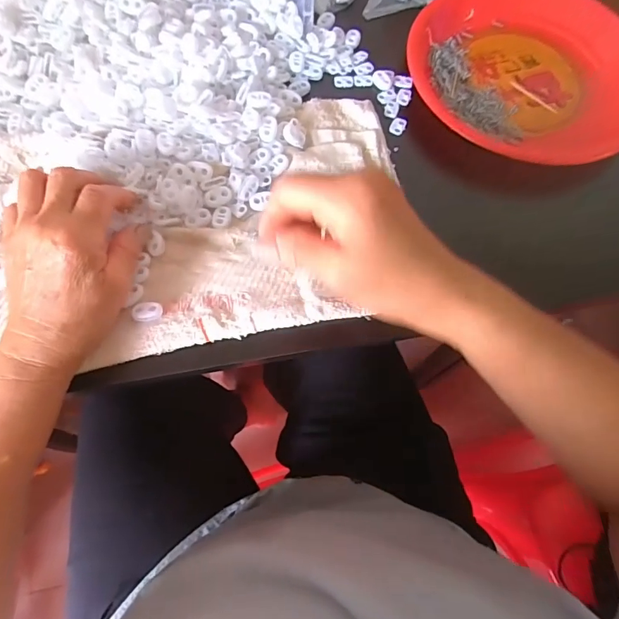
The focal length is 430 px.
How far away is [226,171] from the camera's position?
1.182 feet

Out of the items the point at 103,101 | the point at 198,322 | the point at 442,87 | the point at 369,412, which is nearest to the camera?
the point at 198,322

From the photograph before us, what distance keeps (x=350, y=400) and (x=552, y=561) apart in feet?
1.041

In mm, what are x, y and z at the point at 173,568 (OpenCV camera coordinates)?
(-107, 203, 326)

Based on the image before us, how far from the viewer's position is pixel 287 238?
0.259 m

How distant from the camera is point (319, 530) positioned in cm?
31.6

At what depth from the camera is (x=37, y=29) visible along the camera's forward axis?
39.7 centimetres

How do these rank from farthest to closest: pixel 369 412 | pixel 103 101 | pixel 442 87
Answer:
pixel 369 412, pixel 442 87, pixel 103 101

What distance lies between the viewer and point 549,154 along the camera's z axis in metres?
0.386

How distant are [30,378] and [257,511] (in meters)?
0.230

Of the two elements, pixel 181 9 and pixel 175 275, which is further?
pixel 181 9

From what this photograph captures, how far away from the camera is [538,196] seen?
1.549 feet

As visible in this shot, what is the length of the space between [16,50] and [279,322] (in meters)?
0.346

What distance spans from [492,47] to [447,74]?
7.1 cm

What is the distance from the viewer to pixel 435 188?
0.516m

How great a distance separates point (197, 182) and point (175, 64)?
0.399 ft

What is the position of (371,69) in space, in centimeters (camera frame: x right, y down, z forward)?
(6.0, -23.5, 43.5)

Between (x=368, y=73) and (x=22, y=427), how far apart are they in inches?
16.54

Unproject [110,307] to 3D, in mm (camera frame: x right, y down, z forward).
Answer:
(-136, -1, 292)

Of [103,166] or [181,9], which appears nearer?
[103,166]

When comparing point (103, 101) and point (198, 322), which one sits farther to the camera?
point (103, 101)

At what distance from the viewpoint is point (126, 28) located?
40.0 centimetres

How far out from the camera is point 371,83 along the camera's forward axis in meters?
0.431
